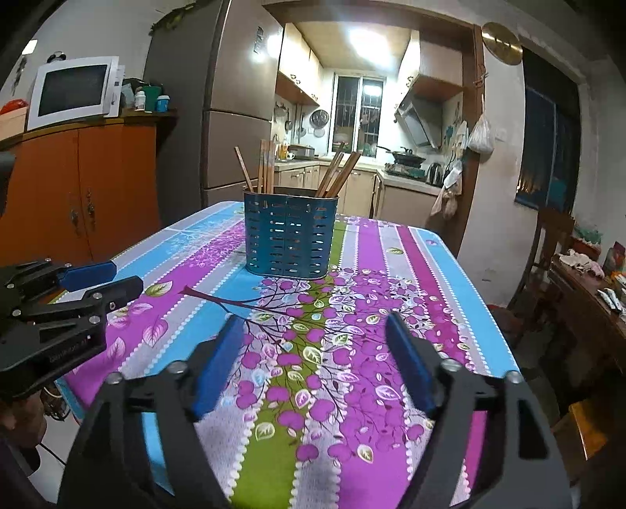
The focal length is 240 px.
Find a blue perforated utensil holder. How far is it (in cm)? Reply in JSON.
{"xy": [288, 228], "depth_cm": 36.8}
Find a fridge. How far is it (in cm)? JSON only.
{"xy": [216, 64], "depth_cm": 68.9}
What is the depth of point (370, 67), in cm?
255.7
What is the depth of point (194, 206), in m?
0.98
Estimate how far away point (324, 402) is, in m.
0.20
